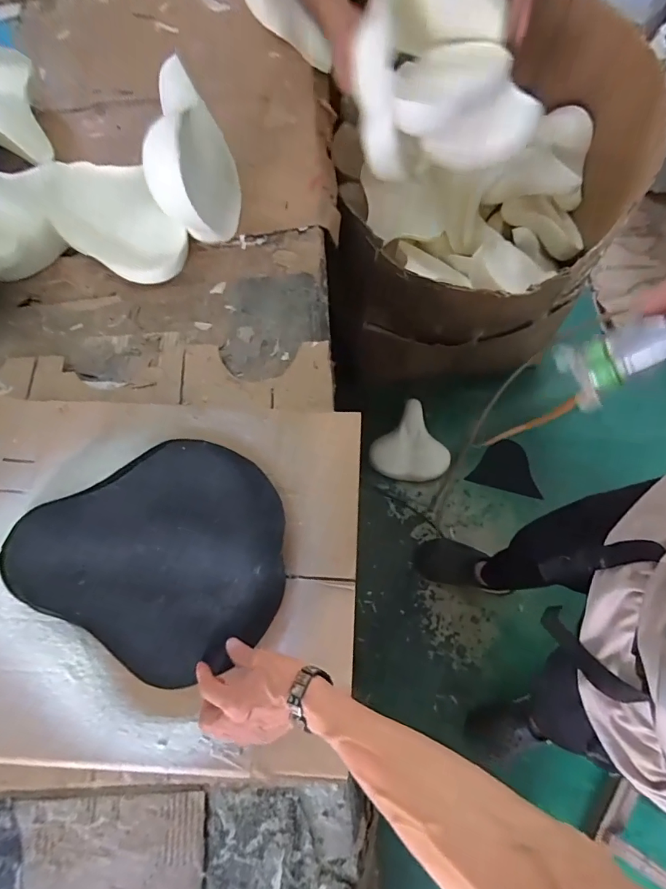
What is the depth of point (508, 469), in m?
1.35
